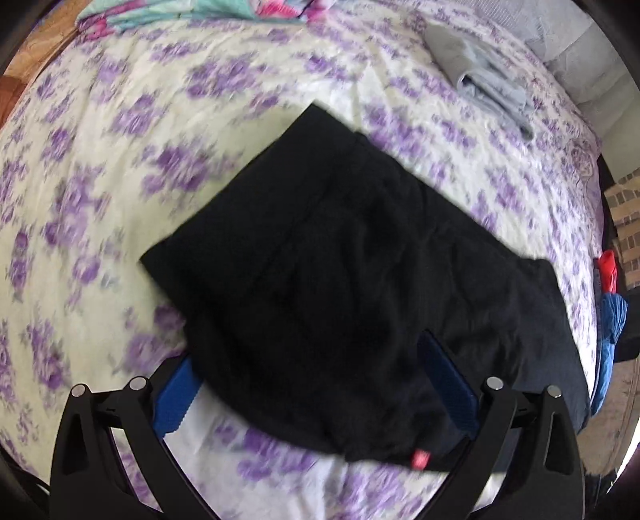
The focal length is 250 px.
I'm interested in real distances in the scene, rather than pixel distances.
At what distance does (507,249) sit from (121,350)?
30.7 centimetres

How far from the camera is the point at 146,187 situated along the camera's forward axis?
0.375 ft

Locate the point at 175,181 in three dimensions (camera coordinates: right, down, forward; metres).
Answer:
(-0.082, -0.046, 0.119)

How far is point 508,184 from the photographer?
0.731 feet

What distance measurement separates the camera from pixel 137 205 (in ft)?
0.36

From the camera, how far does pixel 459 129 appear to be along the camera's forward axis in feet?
0.73

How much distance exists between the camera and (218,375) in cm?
8.6

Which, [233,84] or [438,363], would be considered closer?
[438,363]

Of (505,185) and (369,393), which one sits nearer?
(369,393)

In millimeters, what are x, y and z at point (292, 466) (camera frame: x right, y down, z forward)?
(-13, 107, 96)

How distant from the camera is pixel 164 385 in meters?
0.06

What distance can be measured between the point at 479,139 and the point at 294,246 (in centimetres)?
29.0

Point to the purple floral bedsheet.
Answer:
(100,192)

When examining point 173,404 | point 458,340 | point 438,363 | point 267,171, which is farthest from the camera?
point 458,340

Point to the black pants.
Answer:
(331, 256)

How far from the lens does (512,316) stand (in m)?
0.15

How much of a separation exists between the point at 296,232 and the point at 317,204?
1.8cm

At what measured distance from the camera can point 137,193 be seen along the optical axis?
11.2 cm
